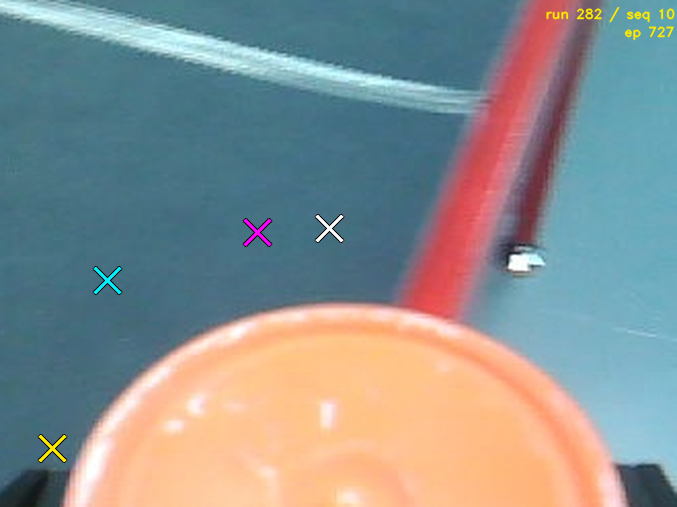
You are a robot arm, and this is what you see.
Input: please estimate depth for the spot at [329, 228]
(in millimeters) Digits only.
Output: 591
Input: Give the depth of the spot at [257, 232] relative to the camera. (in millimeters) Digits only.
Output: 586
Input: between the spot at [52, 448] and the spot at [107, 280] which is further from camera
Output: spot at [107, 280]
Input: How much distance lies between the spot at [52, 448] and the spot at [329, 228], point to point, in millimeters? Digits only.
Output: 202
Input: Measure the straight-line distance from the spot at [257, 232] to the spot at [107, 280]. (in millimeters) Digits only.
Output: 89
